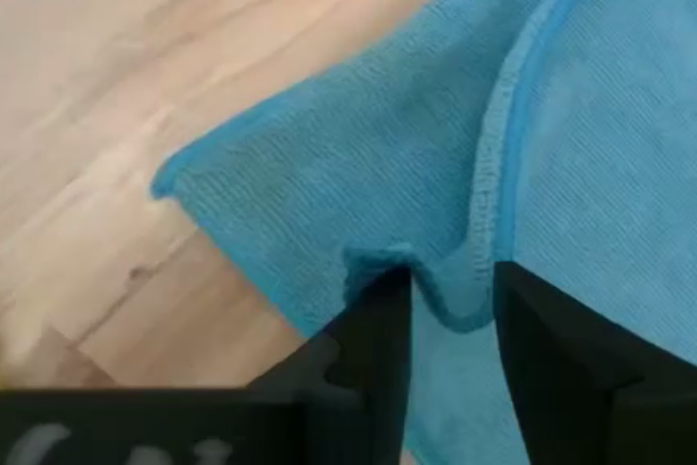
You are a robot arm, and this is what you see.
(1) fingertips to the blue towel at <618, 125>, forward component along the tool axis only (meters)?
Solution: 0.093 meters.
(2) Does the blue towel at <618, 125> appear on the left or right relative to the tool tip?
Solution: Right.
